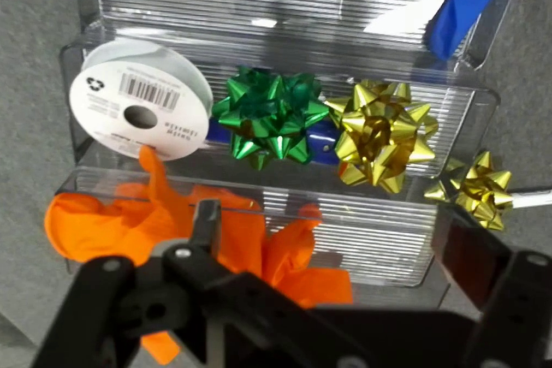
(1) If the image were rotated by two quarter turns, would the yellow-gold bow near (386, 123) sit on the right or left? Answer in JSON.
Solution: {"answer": "left"}
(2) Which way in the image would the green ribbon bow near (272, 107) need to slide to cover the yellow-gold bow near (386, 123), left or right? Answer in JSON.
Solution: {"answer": "right"}
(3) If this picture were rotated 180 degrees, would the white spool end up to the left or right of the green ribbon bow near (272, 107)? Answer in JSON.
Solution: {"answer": "right"}
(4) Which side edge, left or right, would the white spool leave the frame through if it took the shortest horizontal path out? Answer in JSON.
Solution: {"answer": "left"}
